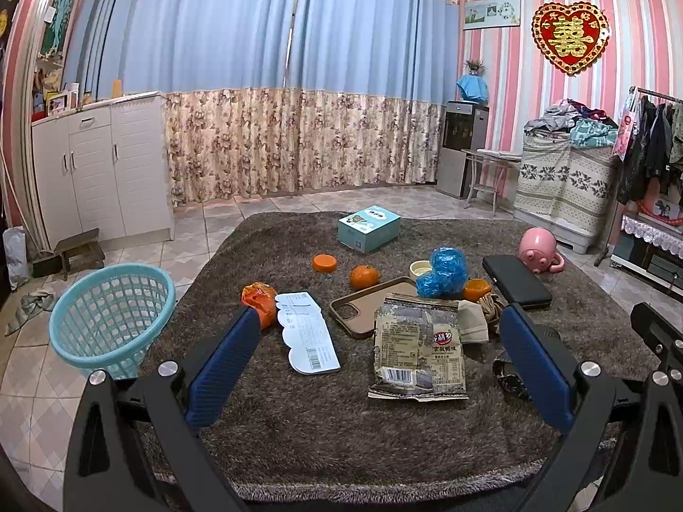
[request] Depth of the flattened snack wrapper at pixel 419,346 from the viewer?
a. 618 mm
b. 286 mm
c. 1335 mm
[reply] b
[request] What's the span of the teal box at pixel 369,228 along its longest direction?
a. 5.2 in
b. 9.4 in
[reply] a
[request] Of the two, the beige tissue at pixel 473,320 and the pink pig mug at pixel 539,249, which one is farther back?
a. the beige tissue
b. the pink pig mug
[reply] b
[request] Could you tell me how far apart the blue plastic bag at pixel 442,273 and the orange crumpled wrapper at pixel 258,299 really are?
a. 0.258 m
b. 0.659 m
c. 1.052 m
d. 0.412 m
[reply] a
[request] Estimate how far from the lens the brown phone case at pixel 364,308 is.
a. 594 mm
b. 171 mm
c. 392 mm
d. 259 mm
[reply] c
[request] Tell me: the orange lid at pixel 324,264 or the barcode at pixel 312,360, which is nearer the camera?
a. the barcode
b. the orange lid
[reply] a
